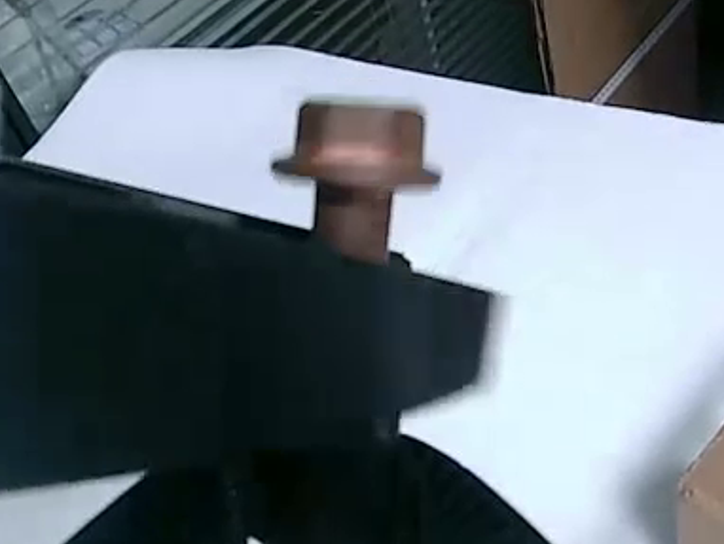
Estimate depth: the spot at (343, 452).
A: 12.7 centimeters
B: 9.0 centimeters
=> A
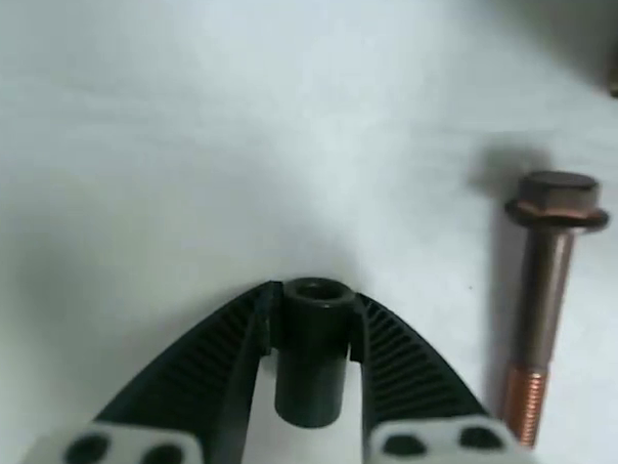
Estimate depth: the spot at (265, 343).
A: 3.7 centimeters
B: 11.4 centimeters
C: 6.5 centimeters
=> B
